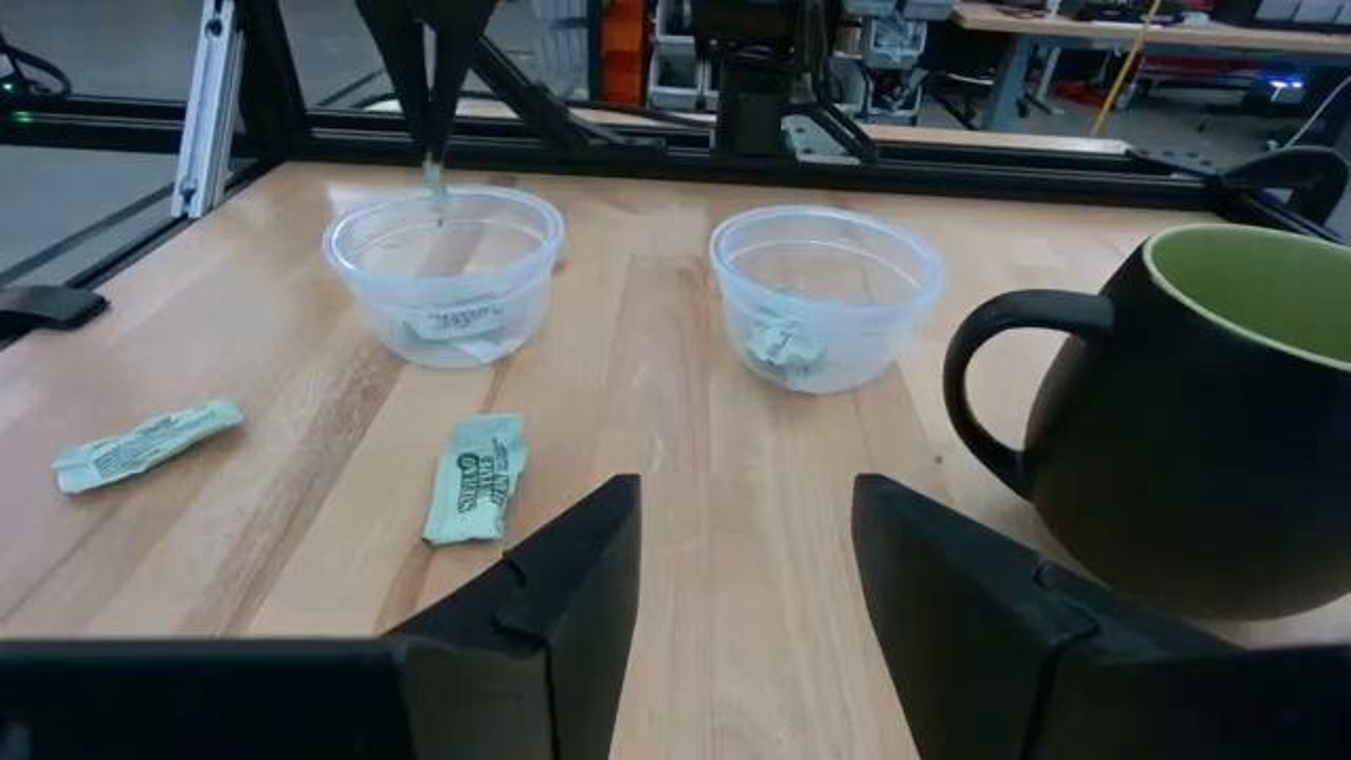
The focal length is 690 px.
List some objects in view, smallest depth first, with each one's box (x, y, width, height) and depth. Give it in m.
1. black mug: [944, 224, 407, 395]; 0.179 m
2. small green packet: [53, 399, 190, 95]; 0.250 m
3. small green packet: [422, 414, 106, 131]; 0.257 m
4. clear plastic container: [323, 186, 241, 181]; 0.281 m
5. small green packet: [399, 304, 106, 38]; 0.295 m
6. small green packet: [745, 315, 80, 65]; 0.298 m
7. clear plastic container: [709, 207, 237, 186]; 0.360 m

